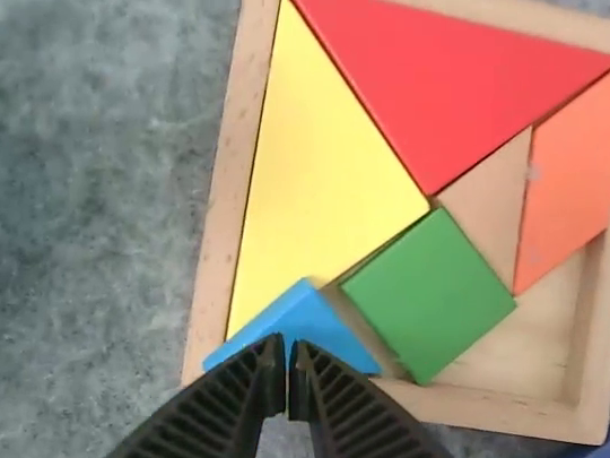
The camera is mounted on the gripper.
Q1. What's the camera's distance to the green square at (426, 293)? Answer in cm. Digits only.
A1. 14.4

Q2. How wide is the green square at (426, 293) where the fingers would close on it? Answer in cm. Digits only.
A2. 3.6

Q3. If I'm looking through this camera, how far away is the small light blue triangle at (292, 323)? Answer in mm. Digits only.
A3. 135

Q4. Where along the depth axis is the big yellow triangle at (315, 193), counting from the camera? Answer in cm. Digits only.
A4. 14.2

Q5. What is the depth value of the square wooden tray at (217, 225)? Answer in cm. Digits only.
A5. 13.9

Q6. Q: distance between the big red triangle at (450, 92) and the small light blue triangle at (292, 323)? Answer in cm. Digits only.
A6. 7.9

